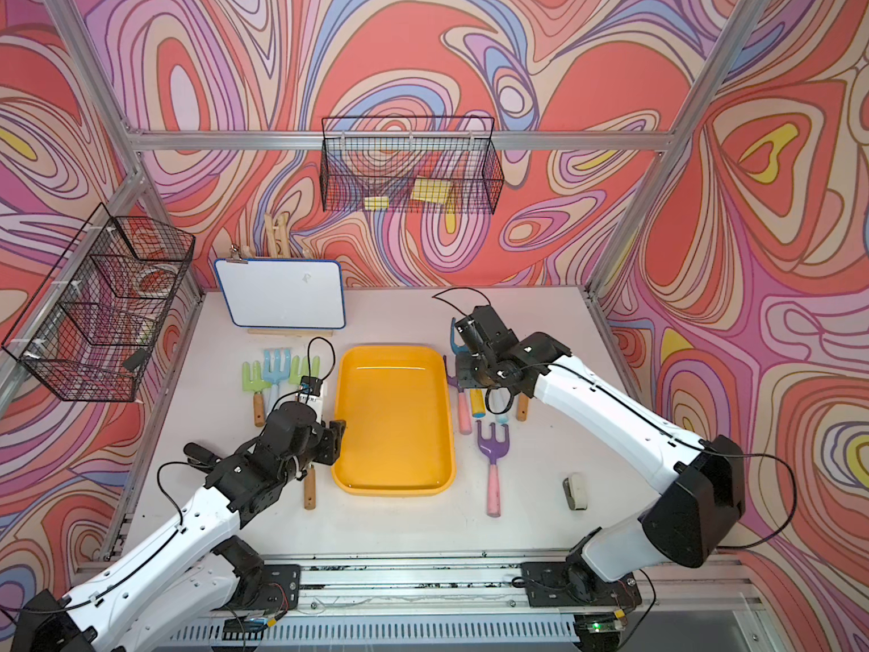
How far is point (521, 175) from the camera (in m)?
0.999
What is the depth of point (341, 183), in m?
1.020
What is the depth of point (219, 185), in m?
1.010
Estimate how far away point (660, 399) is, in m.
0.986
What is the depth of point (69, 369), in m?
0.641
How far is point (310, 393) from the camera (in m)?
0.687
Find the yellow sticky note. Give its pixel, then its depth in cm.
(426, 190), 91.0 cm
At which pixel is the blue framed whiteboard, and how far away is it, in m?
(304, 294), 0.994 m
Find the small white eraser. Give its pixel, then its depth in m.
(576, 494), 0.827 m
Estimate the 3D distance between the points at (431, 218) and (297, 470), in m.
0.734
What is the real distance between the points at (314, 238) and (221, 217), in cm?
24.3
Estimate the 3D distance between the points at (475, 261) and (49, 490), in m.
1.085
